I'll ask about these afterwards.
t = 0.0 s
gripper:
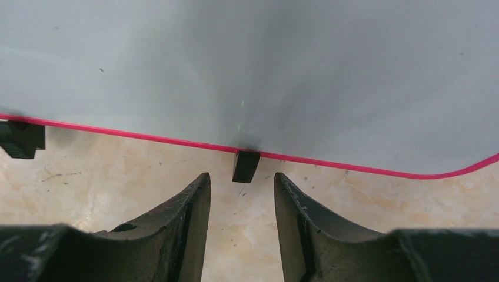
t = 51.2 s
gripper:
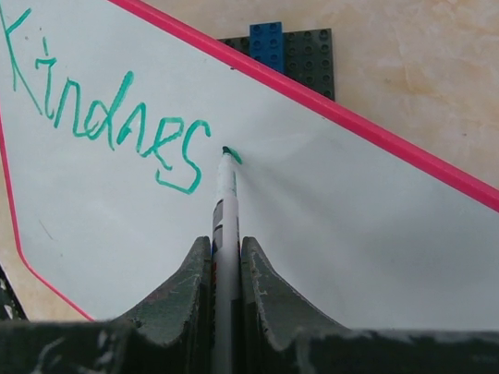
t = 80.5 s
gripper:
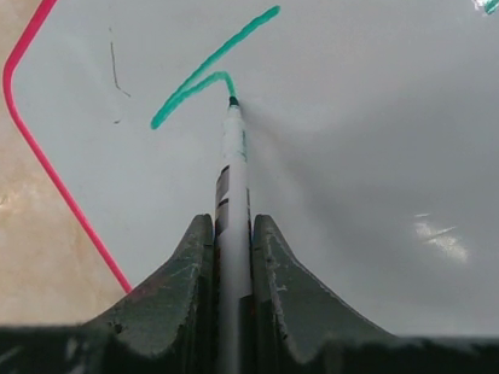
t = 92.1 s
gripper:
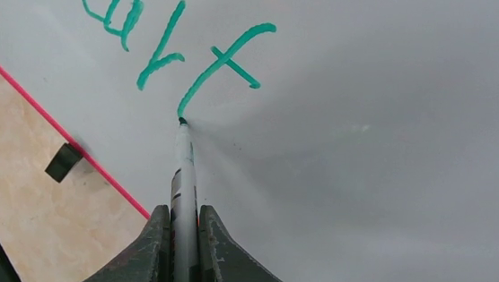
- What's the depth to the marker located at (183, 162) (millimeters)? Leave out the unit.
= 164
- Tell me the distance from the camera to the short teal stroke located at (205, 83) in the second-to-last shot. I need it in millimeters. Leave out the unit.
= 189
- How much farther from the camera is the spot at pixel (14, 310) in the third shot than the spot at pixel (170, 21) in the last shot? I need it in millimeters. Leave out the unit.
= 124
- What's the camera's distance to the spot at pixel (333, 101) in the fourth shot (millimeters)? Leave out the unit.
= 166
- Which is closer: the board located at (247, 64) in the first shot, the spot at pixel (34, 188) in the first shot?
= board located at (247, 64) in the first shot
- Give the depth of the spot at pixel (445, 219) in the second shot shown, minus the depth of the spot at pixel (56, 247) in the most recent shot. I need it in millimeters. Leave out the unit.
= -110
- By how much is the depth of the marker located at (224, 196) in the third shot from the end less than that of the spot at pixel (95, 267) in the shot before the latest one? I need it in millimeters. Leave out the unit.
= 136
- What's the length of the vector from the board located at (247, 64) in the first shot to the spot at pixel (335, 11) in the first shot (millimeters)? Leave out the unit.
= 66
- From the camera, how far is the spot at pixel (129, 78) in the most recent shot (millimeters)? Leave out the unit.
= 197
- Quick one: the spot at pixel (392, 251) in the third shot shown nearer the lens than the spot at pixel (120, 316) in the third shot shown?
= Nope.
